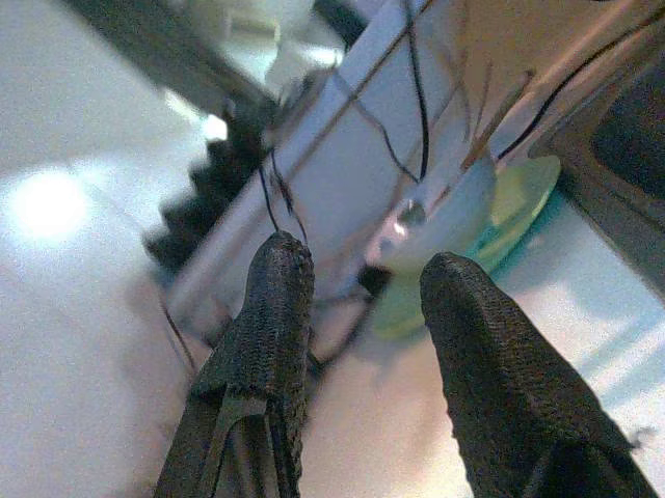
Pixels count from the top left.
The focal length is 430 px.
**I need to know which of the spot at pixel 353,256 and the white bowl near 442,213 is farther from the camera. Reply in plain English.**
Comparing how far the spot at pixel 353,256 and the white bowl near 442,213 are from the camera, the farther is the spot at pixel 353,256.

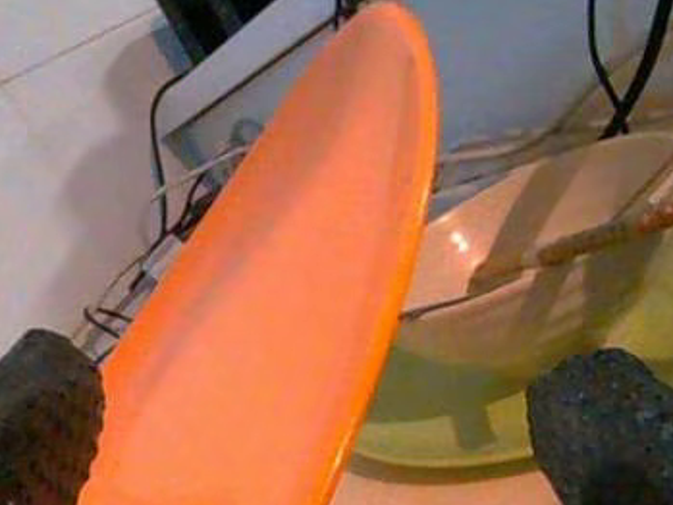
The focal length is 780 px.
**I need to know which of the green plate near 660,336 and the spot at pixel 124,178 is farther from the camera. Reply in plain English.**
Comparing how far the green plate near 660,336 and the spot at pixel 124,178 are from the camera, the farther is the spot at pixel 124,178.

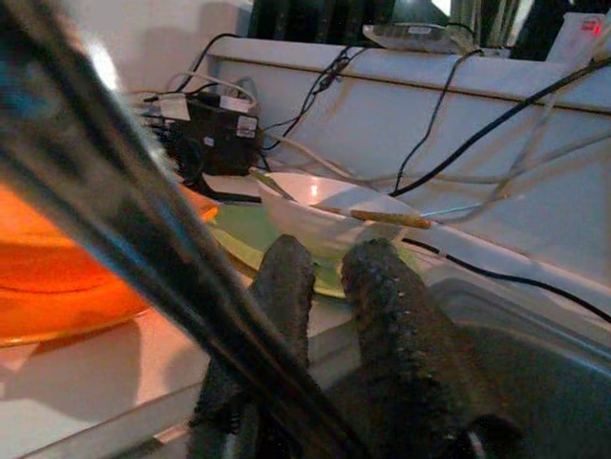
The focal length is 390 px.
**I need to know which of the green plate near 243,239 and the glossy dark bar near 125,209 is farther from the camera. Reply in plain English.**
Comparing how far the green plate near 243,239 and the glossy dark bar near 125,209 are from the camera, the farther is the green plate.

